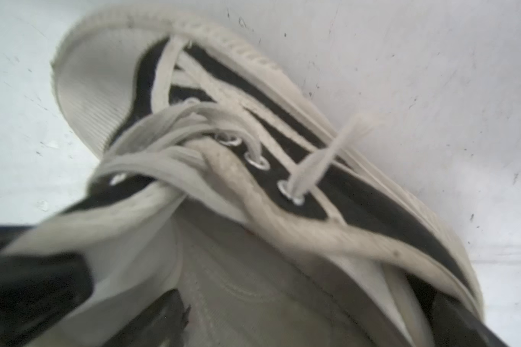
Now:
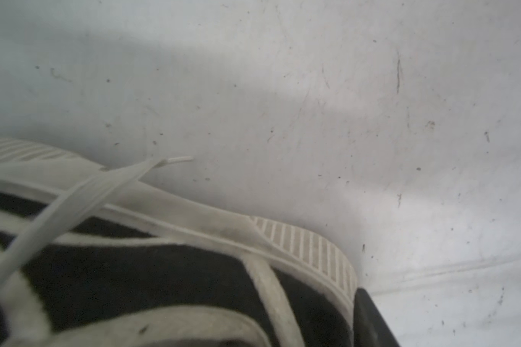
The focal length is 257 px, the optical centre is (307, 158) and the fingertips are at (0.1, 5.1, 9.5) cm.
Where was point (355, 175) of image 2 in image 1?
[480, 149]
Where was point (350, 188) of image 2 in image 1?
[473, 161]
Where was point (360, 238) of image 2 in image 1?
[471, 207]
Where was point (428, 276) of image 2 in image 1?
out of view
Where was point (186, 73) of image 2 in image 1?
[353, 37]
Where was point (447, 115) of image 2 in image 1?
out of view
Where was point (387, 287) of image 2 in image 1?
[485, 257]
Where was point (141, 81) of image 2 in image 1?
[313, 39]
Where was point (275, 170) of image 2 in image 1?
[410, 134]
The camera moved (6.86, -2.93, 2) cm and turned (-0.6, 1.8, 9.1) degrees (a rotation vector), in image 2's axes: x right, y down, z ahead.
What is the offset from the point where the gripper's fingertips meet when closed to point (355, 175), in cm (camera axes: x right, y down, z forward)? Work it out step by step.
In image 1: (480, 149)
Lens distortion: small
Without the rotation = (480, 149) rotated by (0.6, -1.8, -9.1) degrees = (465, 120)
Parallax in x = 465 - 355 = 110 px
Pixels from centre = 465 - 307 = 158 px
Depth = (focal length × move right - pixels from centre × move ahead) / parallax = (257 × 6.86 - 158 × 2) / 110 = (1763.02 - 316) / 110 = 1447.02 / 110 = 13.2 cm
Right of the camera = (x - centre x) × depth / focal length = (355 - 307) × 13.2 / 257 = 2.5 cm
Down from the camera = (y - centre y) × depth / focal length = (175 - 158) × 13.2 / 257 = 0.9 cm
From the fingertips = (right, down, depth) - fingertips = (2.5, 0.9, 13.2) - (0.1, 5.1, 9.5) = (2.4, -4.2, 3.7) cm
Between the fingers? no
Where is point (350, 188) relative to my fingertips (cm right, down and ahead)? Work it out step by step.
In image 1: (473, 161)
Lens distortion: small
Without the rotation = (473, 161) rotated by (0.6, -1.8, -9.1) degrees = (460, 133)
Parallax in x = 460 - 350 = 110 px
Pixels from centre = 460 - 307 = 153 px
Depth = (focal length × move right - pixels from centre × move ahead) / parallax = (257 × 6.86 - 153 × 2) / 110 = (1763.02 - 306) / 110 = 1457.02 / 110 = 13.2 cm
Right of the camera = (x - centre x) × depth / focal length = (350 - 307) × 13.2 / 257 = 2.2 cm
Down from the camera = (y - centre y) × depth / focal length = (188 - 158) × 13.2 / 257 = 1.5 cm
From the fingertips = (right, down, depth) - fingertips = (2.2, 1.5, 13.2) - (0.1, 5.1, 9.5) = (2.1, -3.6, 3.7) cm
Between the fingers? no
